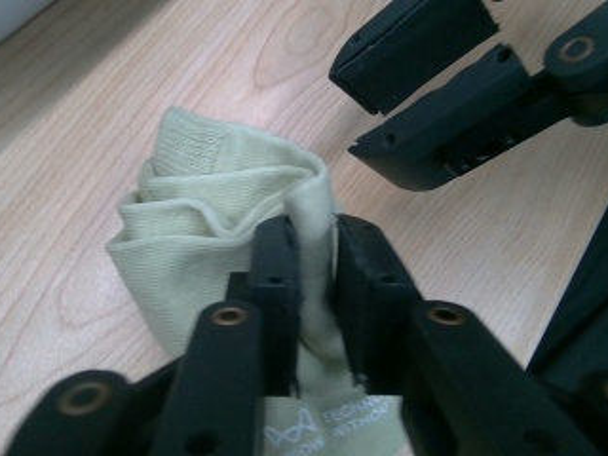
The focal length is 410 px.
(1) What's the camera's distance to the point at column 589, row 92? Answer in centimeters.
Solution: approx. 8 cm
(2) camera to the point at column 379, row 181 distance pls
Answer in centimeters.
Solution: approx. 15 cm
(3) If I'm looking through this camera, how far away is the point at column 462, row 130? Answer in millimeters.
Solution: approx. 90 mm
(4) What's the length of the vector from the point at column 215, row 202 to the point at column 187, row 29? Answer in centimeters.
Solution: approx. 8 cm
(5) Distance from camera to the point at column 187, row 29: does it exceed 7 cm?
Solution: yes
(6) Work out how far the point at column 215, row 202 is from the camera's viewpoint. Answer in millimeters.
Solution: approx. 95 mm
